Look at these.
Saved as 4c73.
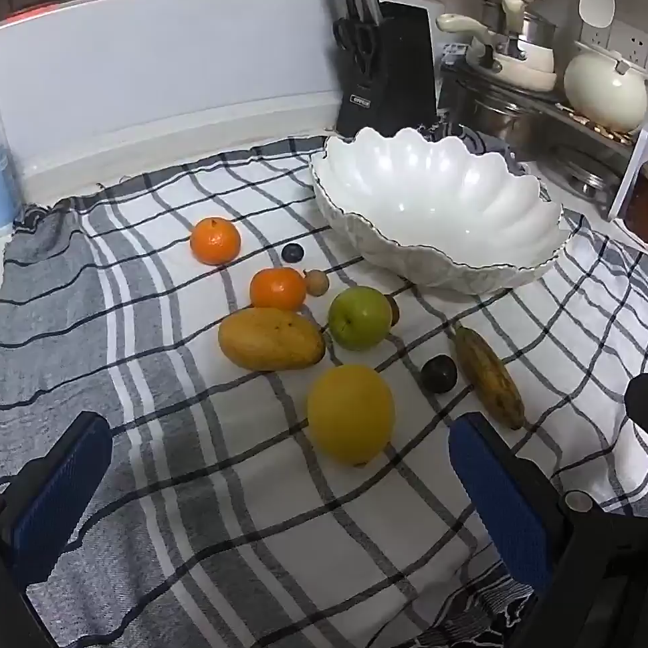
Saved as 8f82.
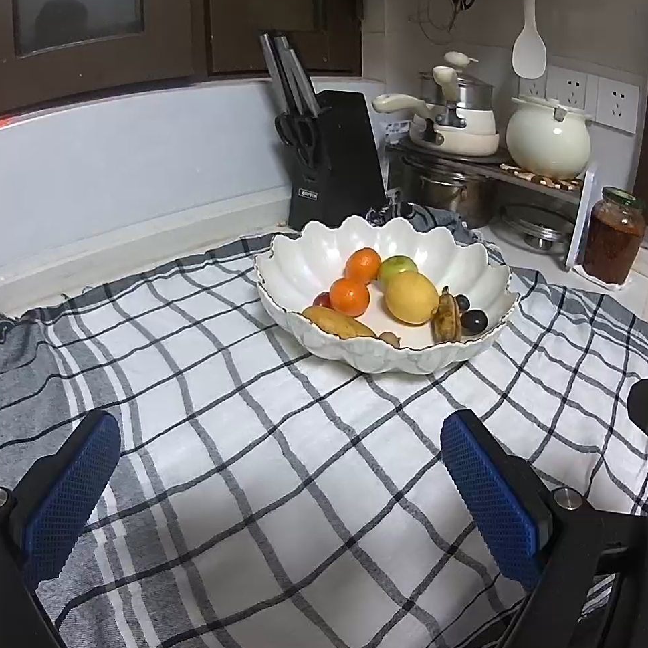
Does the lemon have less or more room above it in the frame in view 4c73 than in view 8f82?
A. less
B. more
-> B
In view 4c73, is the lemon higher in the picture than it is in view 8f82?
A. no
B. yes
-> A
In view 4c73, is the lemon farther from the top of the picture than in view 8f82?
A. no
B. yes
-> B
